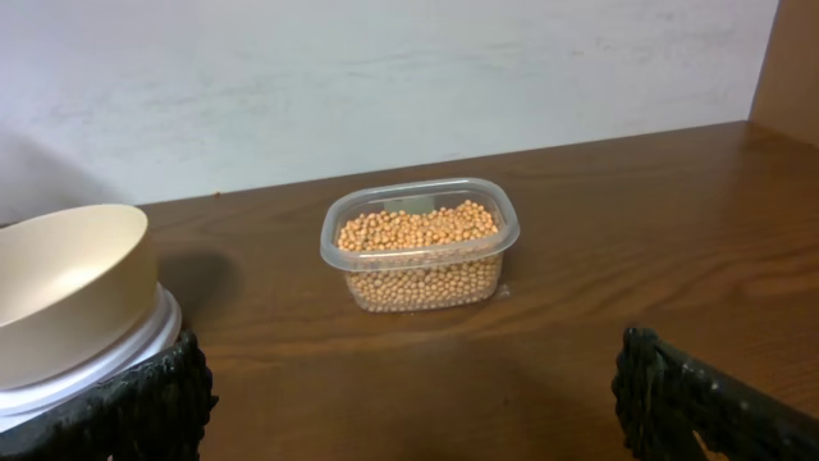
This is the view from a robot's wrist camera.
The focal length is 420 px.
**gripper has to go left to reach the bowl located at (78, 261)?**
yes

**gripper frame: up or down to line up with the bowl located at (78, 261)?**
down

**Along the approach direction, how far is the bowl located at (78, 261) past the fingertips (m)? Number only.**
0.253

